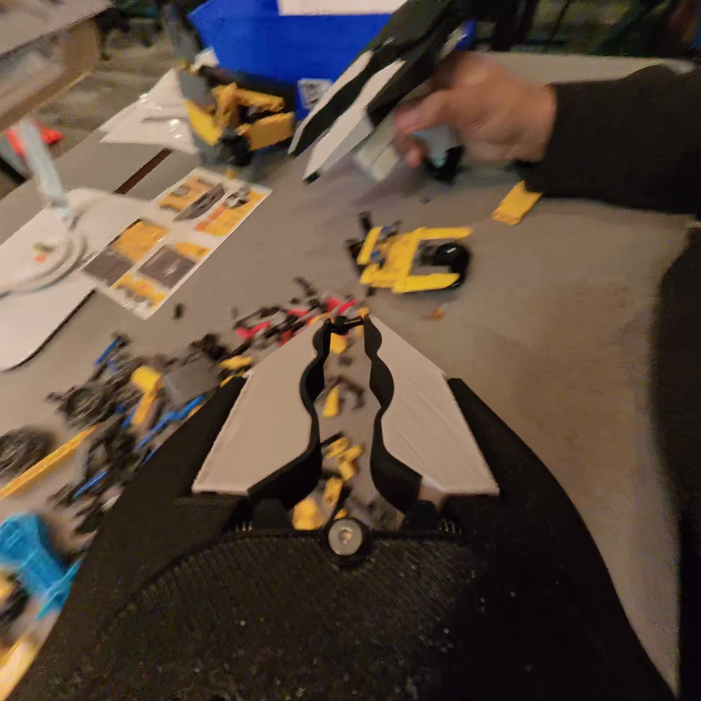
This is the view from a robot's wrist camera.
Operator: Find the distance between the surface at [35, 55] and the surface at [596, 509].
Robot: 0.476 metres
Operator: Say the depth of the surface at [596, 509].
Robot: 0.170 metres
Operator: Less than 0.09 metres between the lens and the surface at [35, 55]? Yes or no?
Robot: no
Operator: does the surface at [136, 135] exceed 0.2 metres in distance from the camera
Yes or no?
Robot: yes
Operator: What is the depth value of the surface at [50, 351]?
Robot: 0.269 metres
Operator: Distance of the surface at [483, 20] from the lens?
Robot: 0.227 metres
